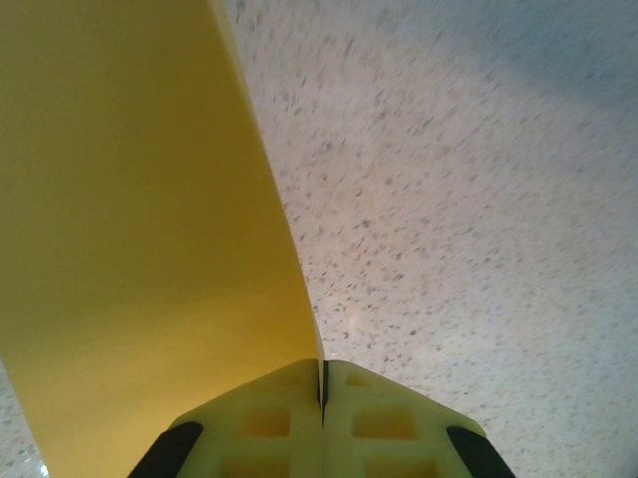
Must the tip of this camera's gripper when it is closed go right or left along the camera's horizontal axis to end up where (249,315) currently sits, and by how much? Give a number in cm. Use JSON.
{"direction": "left", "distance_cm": 3.3}

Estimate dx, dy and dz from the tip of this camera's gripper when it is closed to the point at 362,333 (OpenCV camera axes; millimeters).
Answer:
(23, 18, 121)

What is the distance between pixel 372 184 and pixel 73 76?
0.140 m

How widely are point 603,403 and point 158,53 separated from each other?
420 millimetres

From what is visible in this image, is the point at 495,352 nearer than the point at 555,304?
Yes

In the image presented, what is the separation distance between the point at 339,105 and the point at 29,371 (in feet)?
0.576

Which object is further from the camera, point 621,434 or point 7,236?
point 621,434

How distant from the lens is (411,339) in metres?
0.230

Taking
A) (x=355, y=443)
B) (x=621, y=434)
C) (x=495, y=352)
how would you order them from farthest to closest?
(x=621, y=434) → (x=495, y=352) → (x=355, y=443)

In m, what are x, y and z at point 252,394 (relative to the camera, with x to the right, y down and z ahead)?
(-0.012, 0.029, 0.072)

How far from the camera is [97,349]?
15.6 cm

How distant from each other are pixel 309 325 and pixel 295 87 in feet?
0.380

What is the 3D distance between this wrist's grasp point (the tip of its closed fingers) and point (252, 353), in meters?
0.096

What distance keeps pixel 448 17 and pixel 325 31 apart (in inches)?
3.17

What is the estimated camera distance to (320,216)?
19.5 cm

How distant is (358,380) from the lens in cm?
7.9

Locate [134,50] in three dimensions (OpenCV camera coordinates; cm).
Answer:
(-7.3, -7.4, 15.1)

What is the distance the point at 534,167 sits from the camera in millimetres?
262

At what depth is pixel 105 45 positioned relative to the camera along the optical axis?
0.483 feet

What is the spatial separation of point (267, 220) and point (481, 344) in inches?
6.76

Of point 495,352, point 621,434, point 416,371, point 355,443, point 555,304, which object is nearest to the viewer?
point 355,443

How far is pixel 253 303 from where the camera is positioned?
0.591 feet

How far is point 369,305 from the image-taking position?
0.214 meters

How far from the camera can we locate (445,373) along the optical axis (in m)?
0.245

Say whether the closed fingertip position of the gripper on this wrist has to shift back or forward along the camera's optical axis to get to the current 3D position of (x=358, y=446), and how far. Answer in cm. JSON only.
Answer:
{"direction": "back", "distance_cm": 3.6}

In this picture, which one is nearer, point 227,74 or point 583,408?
point 227,74

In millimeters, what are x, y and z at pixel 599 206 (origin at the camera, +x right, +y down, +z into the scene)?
(219, -25, 300)
